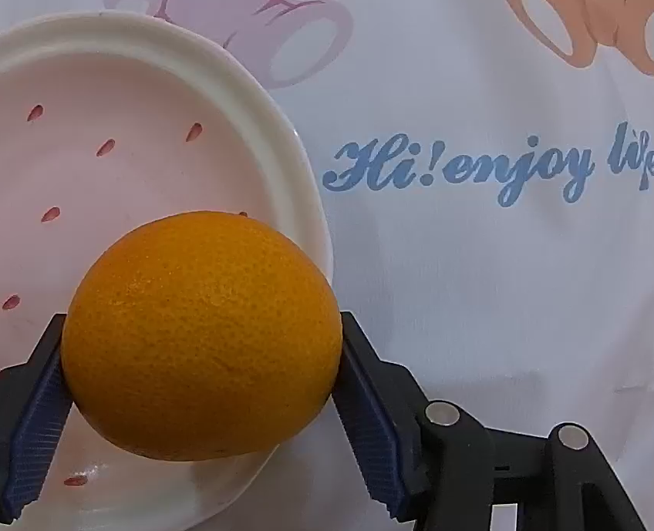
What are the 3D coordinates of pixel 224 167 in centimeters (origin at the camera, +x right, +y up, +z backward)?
(-3.4, 3.3, -15.3)

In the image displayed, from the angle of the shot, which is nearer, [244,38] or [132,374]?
[132,374]

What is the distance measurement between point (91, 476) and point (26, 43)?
0.553 feet

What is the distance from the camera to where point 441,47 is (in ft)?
0.53

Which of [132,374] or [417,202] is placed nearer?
[132,374]

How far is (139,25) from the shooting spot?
146 millimetres

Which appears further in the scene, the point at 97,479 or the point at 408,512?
the point at 97,479

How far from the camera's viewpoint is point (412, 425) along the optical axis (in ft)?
0.27

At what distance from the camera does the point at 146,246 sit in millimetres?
89

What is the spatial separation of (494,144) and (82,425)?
0.17 meters

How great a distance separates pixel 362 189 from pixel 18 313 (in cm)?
13.5

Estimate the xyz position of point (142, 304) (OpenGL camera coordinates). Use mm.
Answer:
(-33, -8, -81)

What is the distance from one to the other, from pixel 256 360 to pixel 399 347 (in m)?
0.07

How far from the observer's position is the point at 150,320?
80 millimetres

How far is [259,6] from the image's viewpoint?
16.8cm

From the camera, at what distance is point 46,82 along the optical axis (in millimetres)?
155

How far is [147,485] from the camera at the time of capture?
0.13m

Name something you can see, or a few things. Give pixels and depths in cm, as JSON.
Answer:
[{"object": "orange", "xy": [200, 356], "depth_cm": 8.1}]
